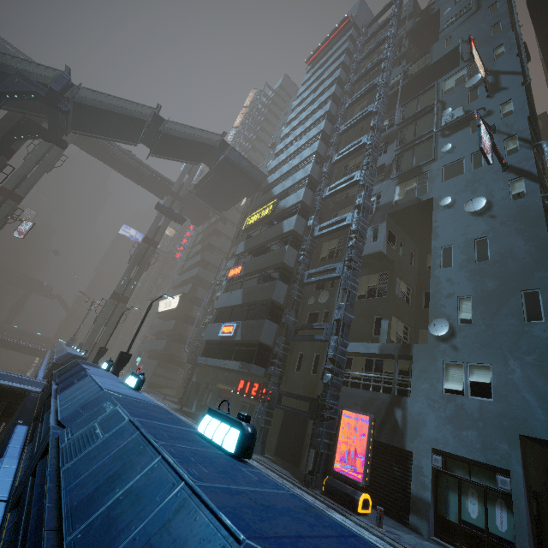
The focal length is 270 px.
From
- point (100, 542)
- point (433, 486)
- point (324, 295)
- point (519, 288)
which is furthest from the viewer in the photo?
point (324, 295)

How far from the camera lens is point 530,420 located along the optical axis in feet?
29.8

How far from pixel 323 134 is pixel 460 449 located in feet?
86.3

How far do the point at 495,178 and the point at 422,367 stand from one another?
33.8 ft

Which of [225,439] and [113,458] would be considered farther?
[225,439]

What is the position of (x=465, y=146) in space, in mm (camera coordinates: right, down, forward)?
(11393, -7570, 16312)

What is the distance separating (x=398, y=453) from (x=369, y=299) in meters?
9.01

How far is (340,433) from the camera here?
12320 mm

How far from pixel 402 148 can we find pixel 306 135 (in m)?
11.5

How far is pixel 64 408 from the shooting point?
6.36m

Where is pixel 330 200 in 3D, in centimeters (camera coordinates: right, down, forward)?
(518, -665, 2491)

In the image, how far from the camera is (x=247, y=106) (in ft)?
212

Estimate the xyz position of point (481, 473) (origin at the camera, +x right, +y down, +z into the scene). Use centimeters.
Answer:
(726, 696, 958)

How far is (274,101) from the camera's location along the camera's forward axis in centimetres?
6175

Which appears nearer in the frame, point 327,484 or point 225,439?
point 225,439

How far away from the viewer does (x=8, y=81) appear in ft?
64.8

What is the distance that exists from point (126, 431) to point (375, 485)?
12280 mm

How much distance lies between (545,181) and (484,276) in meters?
6.24

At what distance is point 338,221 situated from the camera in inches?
774

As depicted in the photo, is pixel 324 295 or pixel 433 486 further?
pixel 324 295

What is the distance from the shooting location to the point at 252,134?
199 ft

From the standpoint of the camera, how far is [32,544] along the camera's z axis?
2783 mm

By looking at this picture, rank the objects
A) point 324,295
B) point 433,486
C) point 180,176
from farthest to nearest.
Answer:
1. point 180,176
2. point 324,295
3. point 433,486
